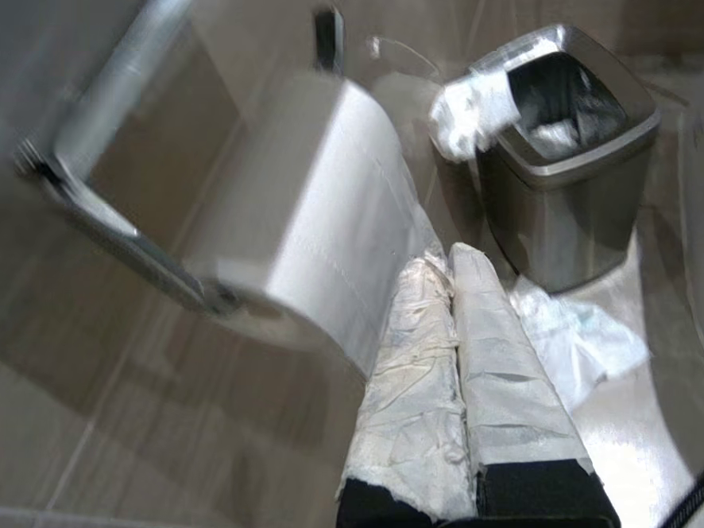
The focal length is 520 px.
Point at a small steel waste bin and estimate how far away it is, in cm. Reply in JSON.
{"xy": [562, 168], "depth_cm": 57.4}
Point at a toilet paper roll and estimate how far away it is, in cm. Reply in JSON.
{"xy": [308, 239], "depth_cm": 19.7}
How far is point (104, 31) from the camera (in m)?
0.19
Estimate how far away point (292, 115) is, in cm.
21.8
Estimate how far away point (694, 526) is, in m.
0.63
